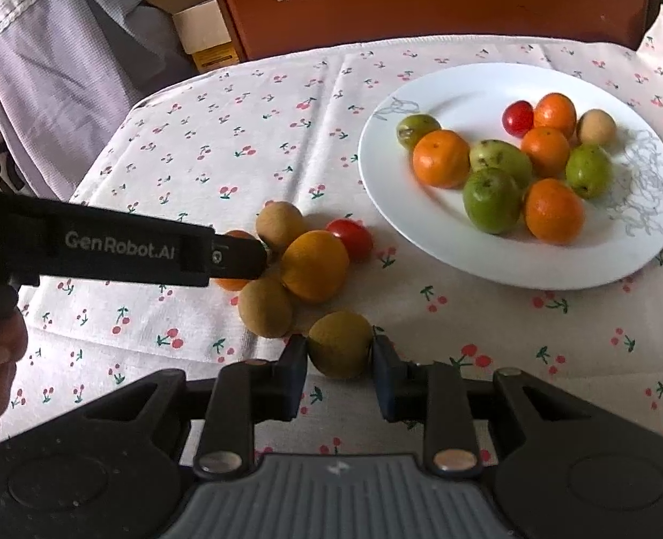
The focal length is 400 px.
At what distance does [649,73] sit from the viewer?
0.803ft

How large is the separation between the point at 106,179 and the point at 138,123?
0.303 feet

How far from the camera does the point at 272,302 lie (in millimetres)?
179

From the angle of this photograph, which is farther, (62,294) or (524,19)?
(524,19)

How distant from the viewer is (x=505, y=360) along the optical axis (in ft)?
0.506

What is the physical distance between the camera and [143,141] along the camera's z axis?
1.115 feet

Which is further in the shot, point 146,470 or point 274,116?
point 274,116

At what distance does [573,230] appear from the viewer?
159mm

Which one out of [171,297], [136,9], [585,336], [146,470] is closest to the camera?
[146,470]

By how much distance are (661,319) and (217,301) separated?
0.229m

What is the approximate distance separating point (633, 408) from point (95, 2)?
0.671 m

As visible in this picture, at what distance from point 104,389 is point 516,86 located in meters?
0.339

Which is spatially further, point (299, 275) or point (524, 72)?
point (524, 72)

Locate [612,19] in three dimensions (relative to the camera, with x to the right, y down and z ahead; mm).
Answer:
(271, -237, 254)

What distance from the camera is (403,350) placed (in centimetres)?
17.0

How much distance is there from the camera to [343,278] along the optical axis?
18.8 cm

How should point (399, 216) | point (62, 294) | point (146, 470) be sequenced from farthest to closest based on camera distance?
point (62, 294)
point (399, 216)
point (146, 470)

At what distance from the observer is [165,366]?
19.1cm

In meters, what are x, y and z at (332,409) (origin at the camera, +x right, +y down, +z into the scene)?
(0.000, 0.059, 0.160)

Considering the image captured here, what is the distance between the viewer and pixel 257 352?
0.607ft

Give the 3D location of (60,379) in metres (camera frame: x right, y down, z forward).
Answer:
(-0.166, 0.070, 0.198)

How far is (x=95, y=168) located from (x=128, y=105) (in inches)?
8.45

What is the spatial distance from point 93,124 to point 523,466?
2.167ft
